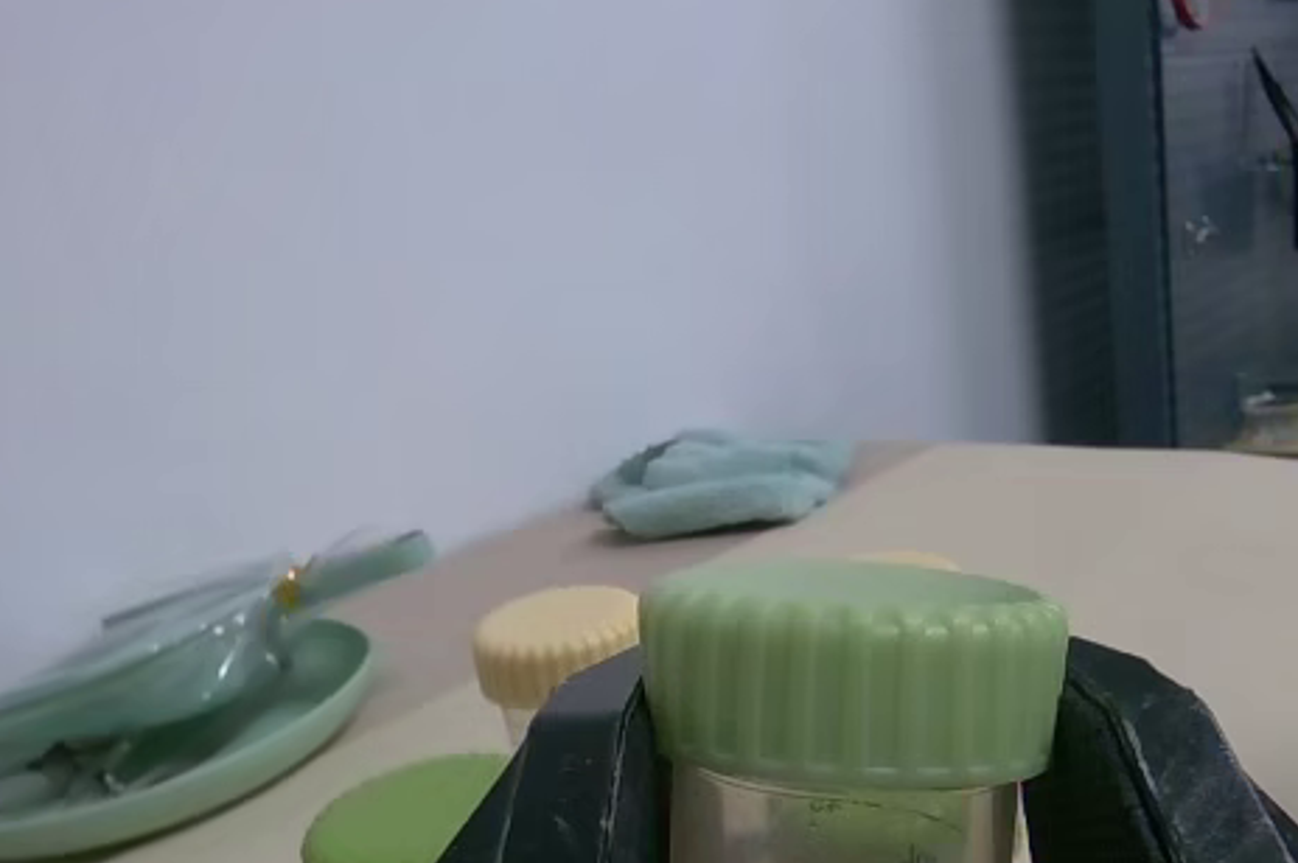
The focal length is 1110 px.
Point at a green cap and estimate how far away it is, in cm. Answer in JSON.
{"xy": [828, 673], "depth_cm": 7.3}
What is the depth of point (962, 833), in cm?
7.8
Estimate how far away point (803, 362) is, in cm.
94.3
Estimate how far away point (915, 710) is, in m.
0.07
